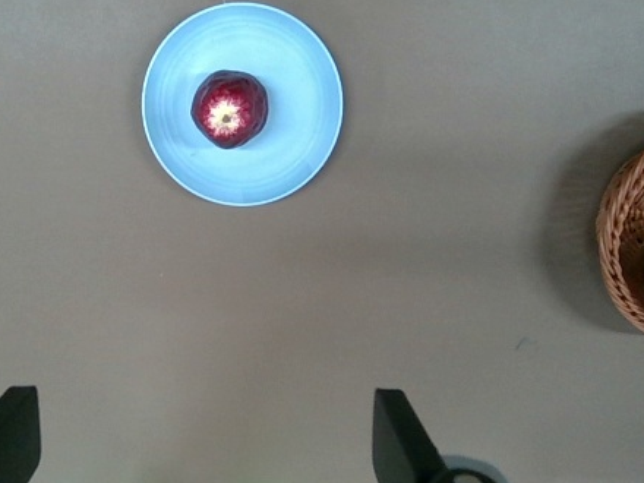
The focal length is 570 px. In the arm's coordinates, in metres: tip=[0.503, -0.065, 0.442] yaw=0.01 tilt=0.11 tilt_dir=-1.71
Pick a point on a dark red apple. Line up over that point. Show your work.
Dark red apple: at (229, 106)
Spot straight below the gripper: (238, 186)
Offset right in the image ≈ -0.005 m
Offset up in the image ≈ 0.084 m
Image right, in the arm's axes = (cos(yaw), sin(yaw)) = (cos(0.01), sin(0.01)) = (1.000, 0.010)
Image up, in the arm's axes = (-sin(yaw), cos(yaw)) = (-0.010, 1.000)
Move = offset right × image right + offset up × image up = -0.005 × (1.000, 0.010) + 0.084 × (-0.010, 1.000) = (-0.006, 0.084) m
Goal = tip + move = (0.503, -0.065) + (-0.006, 0.084) = (0.497, 0.019) m
Length of the move = √((-0.006)² + 0.084²) = 0.084 m
Lined up already (within 0.02 m)? 0.084 ≥ 0.02, so no
